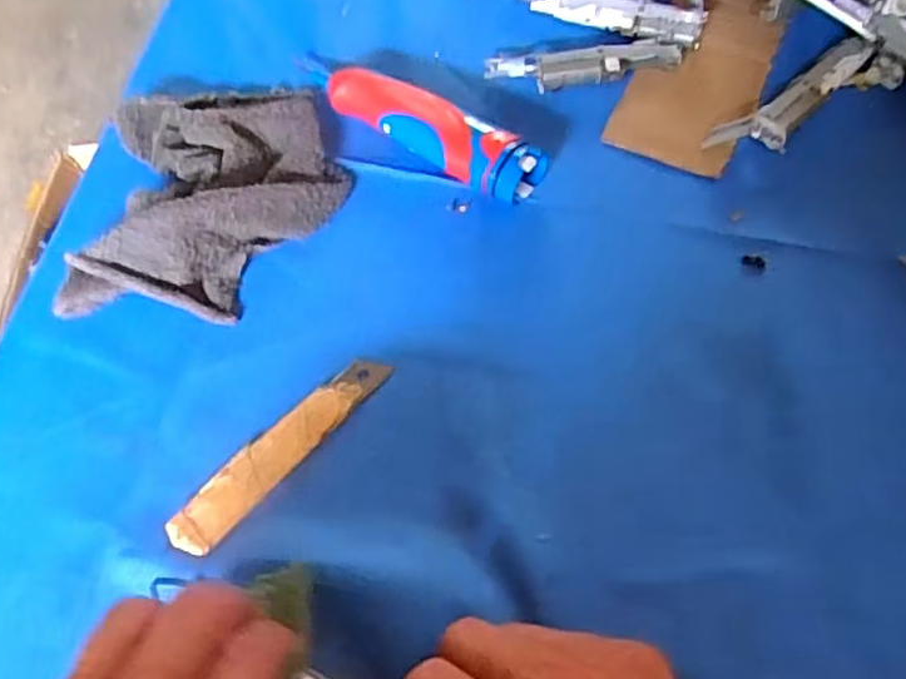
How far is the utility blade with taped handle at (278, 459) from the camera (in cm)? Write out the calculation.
Opposite edges: (177, 549), (371, 361)
Physical size: about 12.0 cm
Size in the image = sqrt((371 - 177)^2 + (549 - 361)^2) = 270 px
Focal length: about 760 px
Distance from the camera = focal length * physical size / size in the image = 760 * 12.0 / 270 = 33.8 cm
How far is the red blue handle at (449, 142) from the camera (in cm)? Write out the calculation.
Opposite edges: (327, 81), (538, 182)
Physical size: about 12.4 cm
Size in the image = sqrt((538 - 327)^2 + (182 - 81)^2) = 234 px
Distance from the camera = focal length * physical size / size in the image = 760 * 12.4 / 234 = 40.3 cm
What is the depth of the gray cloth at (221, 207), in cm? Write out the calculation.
Opposite edges: (53, 310), (317, 98)
Physical size: about 17.5 cm
Size in the image = sqrt((317 - 53)^2 + (310 - 98)^2) = 339 px
Distance from the camera = focal length * physical size / size in the image = 760 * 17.5 / 339 = 39.2 cm
